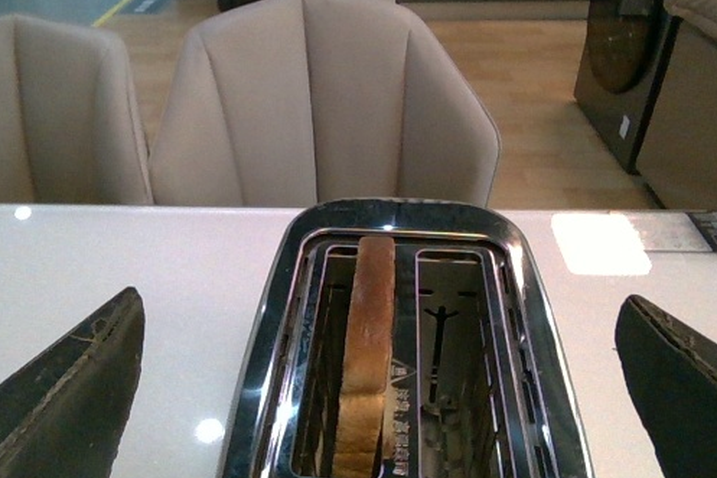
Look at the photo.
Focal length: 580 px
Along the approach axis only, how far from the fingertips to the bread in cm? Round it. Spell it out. Ten centimetres
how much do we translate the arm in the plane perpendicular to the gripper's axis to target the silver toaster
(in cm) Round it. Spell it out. Eight centimetres right / fourteen centimetres down
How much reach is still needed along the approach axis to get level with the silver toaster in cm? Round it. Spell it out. Nine centimetres
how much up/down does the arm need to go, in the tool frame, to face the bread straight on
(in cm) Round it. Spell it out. Eleven centimetres down
